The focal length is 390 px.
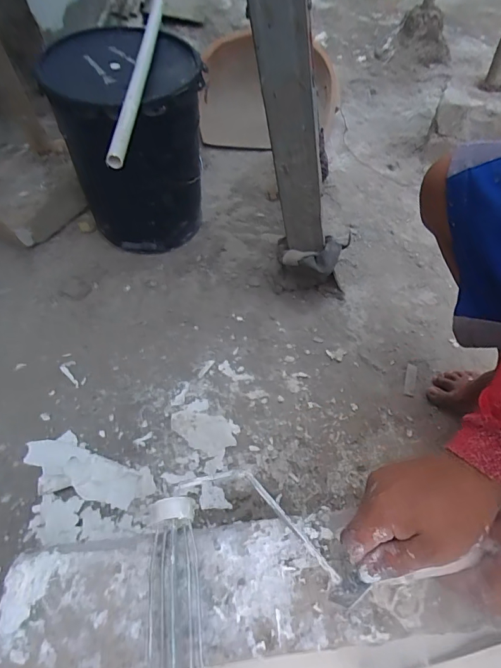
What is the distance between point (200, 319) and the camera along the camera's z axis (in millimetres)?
859

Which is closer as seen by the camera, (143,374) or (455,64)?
(143,374)

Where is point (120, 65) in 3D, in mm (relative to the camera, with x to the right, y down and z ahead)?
(-241, -498, 732)

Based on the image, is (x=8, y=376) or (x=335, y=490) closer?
(x=335, y=490)

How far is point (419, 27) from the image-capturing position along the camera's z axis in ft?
4.754

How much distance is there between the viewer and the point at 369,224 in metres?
1.032

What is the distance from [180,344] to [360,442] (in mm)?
402

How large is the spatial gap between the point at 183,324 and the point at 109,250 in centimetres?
28.1

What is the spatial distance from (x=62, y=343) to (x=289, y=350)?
46.5cm

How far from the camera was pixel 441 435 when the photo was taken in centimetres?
71.3

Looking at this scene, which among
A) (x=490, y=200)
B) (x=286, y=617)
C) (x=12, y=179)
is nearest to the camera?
(x=286, y=617)

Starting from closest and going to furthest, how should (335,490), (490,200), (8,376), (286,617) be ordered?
(286,617) < (490,200) < (335,490) < (8,376)

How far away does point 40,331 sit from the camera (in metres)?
0.819

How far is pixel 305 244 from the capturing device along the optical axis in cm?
78.4

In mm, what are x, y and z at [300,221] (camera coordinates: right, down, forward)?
(95, -212, 745)

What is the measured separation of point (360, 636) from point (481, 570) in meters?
0.112

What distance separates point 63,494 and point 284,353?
468 mm

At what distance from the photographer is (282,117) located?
60.9 centimetres

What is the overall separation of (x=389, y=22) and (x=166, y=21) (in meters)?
1.034

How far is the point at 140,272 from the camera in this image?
3.049 feet

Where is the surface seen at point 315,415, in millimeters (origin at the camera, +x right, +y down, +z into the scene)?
(122, 152, 736)

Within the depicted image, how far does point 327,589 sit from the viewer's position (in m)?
0.335

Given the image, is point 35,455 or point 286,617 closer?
point 286,617
